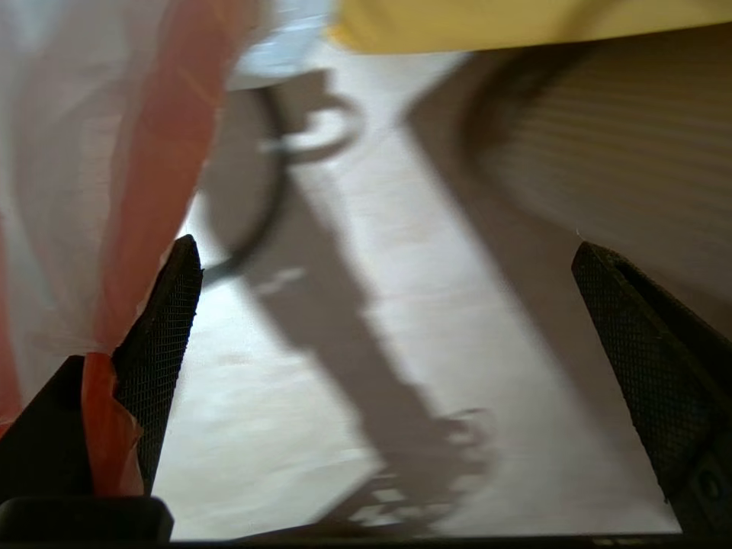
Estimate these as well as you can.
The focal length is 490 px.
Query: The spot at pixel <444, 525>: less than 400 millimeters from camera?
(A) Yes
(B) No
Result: (B) No
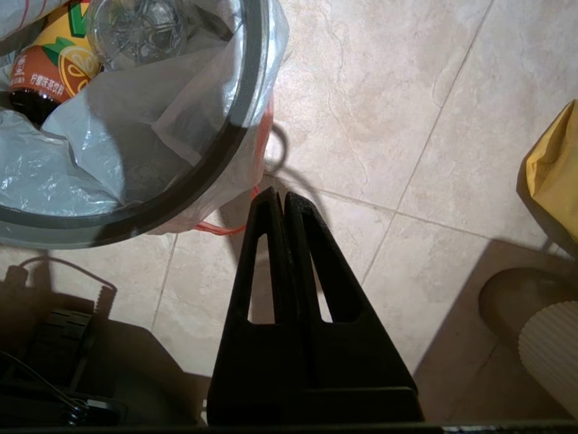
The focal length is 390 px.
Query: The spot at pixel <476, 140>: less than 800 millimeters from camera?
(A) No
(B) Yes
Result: (B) Yes
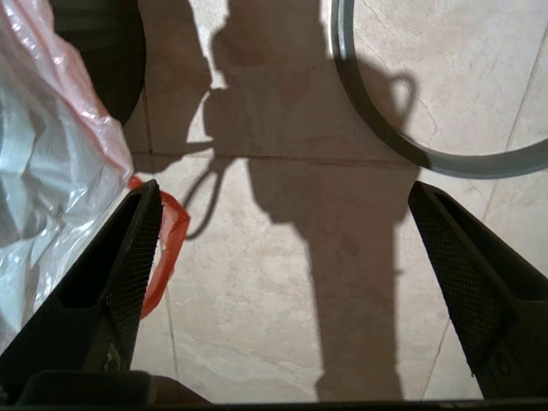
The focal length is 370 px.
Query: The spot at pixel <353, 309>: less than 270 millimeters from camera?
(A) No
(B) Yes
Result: (A) No
